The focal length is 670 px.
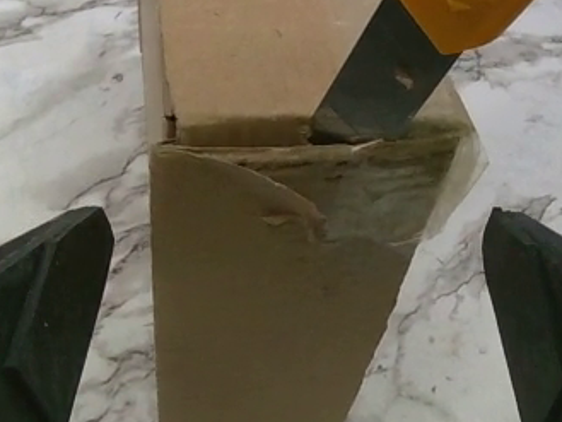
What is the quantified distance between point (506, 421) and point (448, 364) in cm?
3.3

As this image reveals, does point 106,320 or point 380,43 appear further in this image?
point 106,320

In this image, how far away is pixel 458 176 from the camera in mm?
140

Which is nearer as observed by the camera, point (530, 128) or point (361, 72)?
point (361, 72)

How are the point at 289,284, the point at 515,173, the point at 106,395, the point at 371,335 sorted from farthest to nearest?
the point at 515,173
the point at 106,395
the point at 371,335
the point at 289,284

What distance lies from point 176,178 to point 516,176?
30.2 cm

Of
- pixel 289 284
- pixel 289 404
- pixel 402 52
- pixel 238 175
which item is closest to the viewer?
pixel 402 52

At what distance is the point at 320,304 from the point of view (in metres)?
0.167

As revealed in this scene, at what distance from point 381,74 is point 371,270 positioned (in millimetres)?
61

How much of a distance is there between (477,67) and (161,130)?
1.211 ft

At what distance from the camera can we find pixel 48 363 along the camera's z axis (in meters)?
0.128

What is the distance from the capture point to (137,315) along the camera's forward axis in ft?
0.994

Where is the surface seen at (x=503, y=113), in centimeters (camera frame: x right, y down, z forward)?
(14.3, -6.3, 41.9)

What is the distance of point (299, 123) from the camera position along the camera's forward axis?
0.125 metres

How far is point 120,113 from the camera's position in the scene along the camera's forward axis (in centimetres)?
38.2

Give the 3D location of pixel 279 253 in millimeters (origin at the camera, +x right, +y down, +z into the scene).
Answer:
(0, 9, 149)

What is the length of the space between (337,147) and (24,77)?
31.8 centimetres

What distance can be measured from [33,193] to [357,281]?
0.228m

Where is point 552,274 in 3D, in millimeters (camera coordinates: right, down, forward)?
(45, 11, 111)

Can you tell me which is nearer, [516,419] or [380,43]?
[380,43]

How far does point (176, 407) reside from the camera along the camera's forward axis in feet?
0.638

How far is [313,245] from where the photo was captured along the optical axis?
148mm

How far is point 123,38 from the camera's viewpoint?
427mm
